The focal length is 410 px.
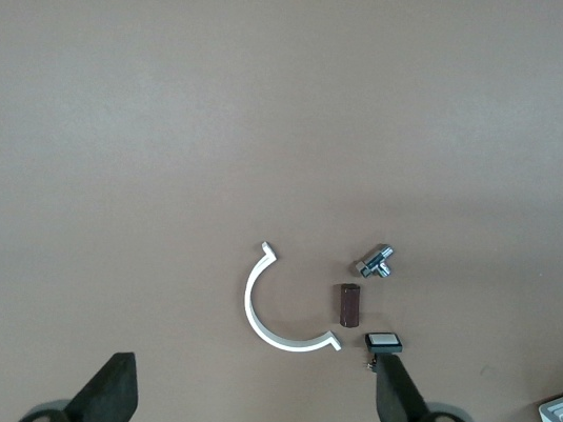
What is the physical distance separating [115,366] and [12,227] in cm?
57.4

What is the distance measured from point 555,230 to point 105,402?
68.7 centimetres

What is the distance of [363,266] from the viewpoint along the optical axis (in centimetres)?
60.3

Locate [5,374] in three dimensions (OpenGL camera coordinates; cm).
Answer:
(-43.9, -26.0, -63.7)

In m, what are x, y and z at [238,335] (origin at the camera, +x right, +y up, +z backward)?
(-0.067, -0.195, -0.633)

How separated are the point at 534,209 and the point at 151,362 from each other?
638mm

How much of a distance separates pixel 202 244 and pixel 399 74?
0.379 metres

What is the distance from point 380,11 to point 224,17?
0.217m

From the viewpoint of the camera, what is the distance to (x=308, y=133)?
1.949ft

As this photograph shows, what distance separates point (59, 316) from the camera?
625mm

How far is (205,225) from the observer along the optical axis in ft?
2.000

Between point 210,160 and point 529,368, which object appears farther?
point 529,368

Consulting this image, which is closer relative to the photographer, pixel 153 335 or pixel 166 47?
pixel 166 47

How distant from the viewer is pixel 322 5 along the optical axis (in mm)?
571

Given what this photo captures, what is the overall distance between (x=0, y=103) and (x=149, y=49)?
22.8 centimetres

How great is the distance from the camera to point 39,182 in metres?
0.598

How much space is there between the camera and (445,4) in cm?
57.4

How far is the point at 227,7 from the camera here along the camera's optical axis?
570mm

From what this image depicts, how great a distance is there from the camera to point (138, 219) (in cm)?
60.7

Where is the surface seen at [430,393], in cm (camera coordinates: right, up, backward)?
(24.4, -29.7, -65.1)
